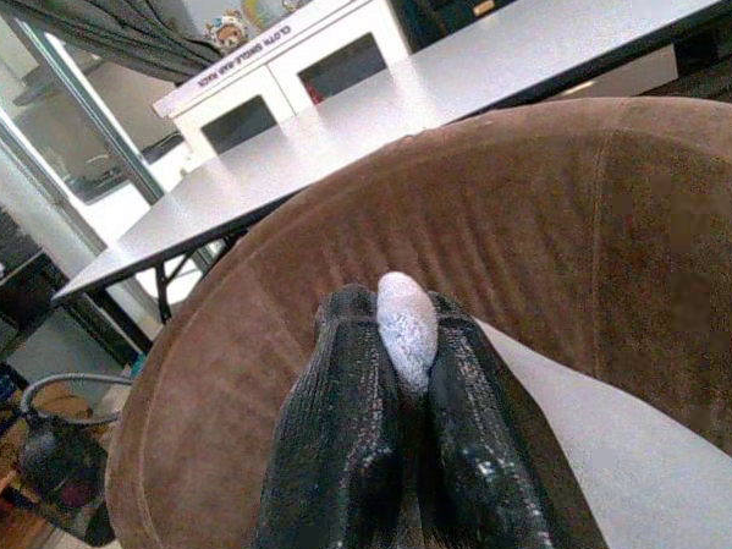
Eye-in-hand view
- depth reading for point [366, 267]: 63.6 cm
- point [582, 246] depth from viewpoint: 51.4 cm
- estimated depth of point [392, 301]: 7.7 cm
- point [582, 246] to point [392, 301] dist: 49.0 cm
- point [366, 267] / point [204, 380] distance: 25.4 cm
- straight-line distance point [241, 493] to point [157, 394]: 16.3 cm
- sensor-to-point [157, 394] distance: 62.6 cm
